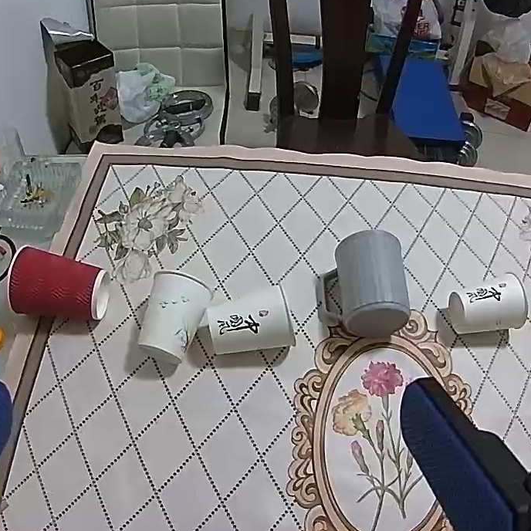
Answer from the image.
Which is at less depth: the table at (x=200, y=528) or the grey mug? The table is the nearer one.
Which is at less depth: the dark wooden chair or the red ribbed cup at (x=57, y=285)? The red ribbed cup is the nearer one.
Does the white paper cup at (x=170, y=316) surpass 4 inches in width? Write 1 for yes and 0 for no. 0
depth from camera for the white paper cup at (x=170, y=316) 19.7 inches or so.
what's the real distance the dark wooden chair at (x=342, y=49) to the table About 45.0 inches, straight-line.
